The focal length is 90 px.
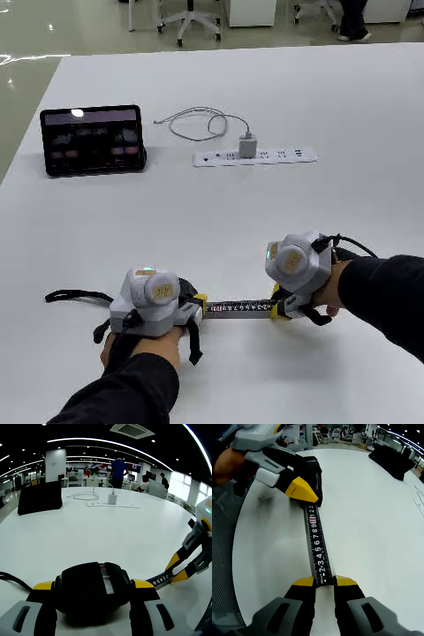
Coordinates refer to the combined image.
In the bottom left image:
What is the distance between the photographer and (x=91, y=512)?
367 millimetres

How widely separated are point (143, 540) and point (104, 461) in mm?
6703

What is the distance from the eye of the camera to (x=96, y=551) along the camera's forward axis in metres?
0.202

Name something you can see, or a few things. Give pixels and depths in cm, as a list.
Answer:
- black tape measure case (92, 588): 5.9 cm

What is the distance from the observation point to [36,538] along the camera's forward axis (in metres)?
0.202

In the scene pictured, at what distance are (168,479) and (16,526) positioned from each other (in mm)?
6972

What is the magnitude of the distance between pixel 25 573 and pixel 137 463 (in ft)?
24.263

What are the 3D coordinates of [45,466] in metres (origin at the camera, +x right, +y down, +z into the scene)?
(-3.154, -3.619, 3.456)

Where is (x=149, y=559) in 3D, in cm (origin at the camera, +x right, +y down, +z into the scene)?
(10.7, 6.9, 19.9)

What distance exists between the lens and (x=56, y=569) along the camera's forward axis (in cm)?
14.6

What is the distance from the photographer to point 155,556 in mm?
210

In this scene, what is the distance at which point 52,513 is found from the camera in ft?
1.066

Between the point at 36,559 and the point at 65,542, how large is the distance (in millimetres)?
83

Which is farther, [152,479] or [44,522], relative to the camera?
[152,479]

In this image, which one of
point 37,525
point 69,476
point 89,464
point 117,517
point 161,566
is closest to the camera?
point 161,566

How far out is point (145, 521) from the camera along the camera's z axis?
0.367 m

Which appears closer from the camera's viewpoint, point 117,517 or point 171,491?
point 117,517

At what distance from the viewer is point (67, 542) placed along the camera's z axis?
212mm
